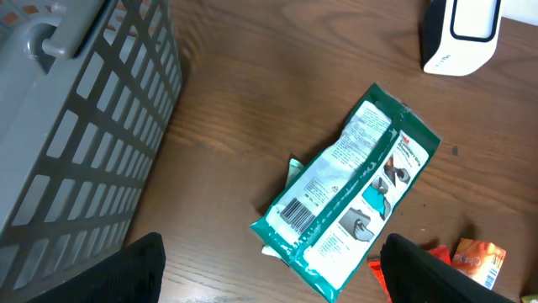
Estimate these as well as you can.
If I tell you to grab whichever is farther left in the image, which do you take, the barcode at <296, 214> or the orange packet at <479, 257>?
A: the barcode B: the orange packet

A

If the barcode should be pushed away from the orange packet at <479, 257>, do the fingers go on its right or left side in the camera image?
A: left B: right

B

